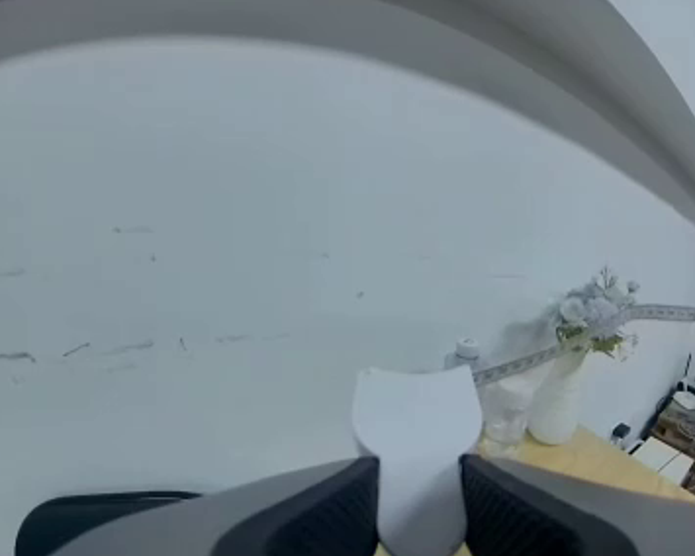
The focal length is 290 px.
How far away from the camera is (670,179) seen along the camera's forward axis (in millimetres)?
632

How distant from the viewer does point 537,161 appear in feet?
1.445

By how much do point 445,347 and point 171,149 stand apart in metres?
0.454

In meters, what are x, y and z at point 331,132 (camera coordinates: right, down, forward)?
(-0.023, -0.175, 0.347)

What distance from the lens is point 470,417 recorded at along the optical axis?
0.101 m

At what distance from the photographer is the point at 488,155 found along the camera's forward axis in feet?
1.350

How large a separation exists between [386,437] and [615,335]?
0.444 meters

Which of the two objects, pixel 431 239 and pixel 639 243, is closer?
pixel 431 239

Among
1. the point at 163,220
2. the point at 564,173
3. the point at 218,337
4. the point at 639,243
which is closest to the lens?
the point at 163,220

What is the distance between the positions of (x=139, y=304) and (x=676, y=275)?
164.2 centimetres

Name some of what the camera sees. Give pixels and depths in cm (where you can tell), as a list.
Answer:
- white tape measure case (414, 419): 10.5 cm
- thin tape (535, 359)

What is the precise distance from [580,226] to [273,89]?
1.995 ft

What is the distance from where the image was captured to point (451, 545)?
7.2 cm

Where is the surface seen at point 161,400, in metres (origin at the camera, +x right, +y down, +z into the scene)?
(-0.239, 0.145, 0.336)

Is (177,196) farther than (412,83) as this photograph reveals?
No

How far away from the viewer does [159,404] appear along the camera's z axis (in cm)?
33.6

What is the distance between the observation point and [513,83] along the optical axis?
0.401m

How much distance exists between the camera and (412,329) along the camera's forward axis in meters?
0.423
